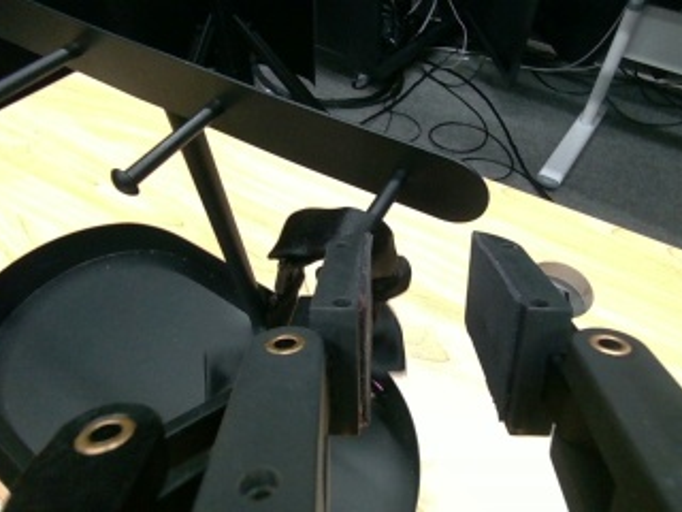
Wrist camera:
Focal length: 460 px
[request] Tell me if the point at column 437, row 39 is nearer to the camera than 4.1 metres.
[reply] yes
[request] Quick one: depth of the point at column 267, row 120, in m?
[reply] 0.15 metres
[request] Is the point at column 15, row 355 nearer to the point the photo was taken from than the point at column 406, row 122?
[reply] yes
